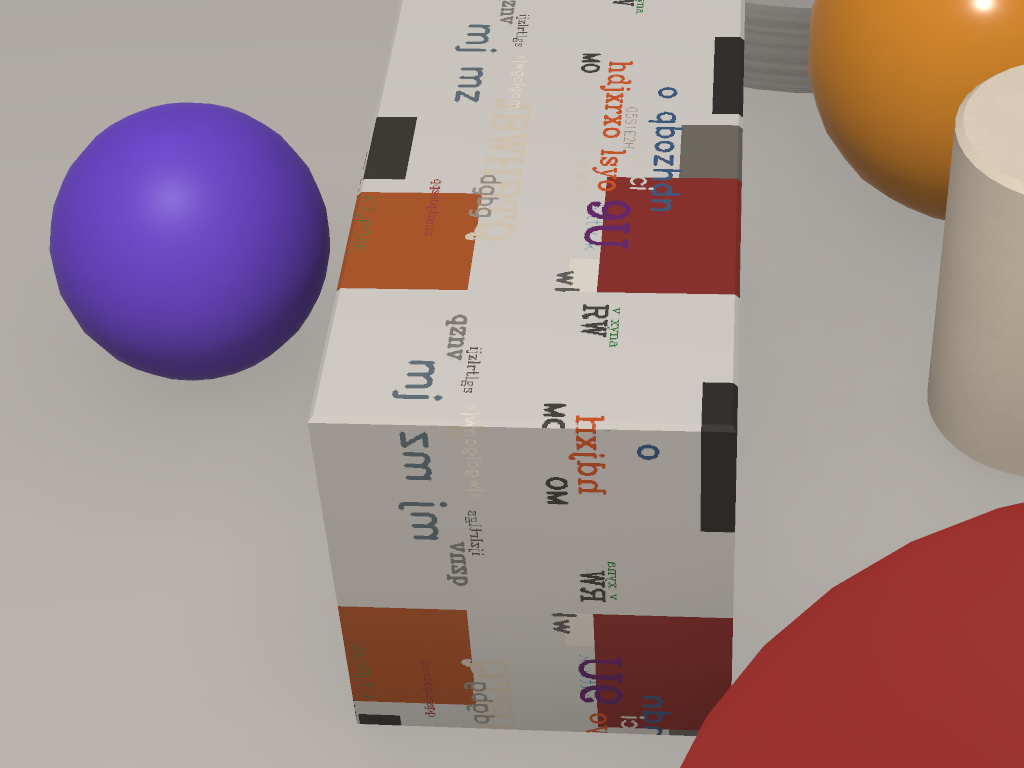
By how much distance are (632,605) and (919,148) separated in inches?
5.35

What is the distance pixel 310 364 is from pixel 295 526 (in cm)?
4.7

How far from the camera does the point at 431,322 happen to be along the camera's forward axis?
14.08 inches

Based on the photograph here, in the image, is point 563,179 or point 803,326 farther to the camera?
point 803,326

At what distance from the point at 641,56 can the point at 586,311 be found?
0.234 ft

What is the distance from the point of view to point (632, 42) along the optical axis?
1.351 feet

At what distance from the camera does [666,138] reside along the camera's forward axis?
390 mm

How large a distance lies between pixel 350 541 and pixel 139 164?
10.6 cm

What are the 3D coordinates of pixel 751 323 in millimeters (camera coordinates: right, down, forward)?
(51, -13, 468)

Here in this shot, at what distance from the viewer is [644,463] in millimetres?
343

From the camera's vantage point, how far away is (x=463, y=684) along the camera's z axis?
15.14 inches

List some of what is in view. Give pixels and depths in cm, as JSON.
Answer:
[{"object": "ball", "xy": [189, 241], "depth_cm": 42.5}]

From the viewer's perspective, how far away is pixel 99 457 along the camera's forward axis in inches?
17.68

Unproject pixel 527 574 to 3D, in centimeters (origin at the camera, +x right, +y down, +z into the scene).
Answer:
(0.3, 3.1, 36.3)

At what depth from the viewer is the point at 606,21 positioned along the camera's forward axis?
417 mm

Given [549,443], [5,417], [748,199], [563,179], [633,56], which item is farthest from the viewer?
[748,199]

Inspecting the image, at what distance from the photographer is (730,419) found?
1.108ft

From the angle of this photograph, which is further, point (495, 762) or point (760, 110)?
point (760, 110)
